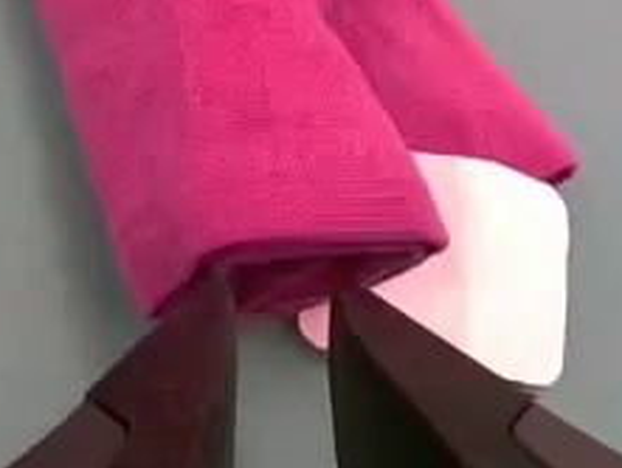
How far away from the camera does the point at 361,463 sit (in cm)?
9.1

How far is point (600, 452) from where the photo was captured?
2.81 inches

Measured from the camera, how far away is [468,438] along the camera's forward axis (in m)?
0.07

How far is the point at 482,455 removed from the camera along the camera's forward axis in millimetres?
69

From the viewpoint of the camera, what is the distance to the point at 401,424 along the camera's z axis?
7.9 cm

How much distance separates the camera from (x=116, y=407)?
0.239 feet

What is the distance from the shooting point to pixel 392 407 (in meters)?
0.08

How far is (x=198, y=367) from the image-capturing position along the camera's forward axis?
0.267 feet

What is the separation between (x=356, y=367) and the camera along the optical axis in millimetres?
90
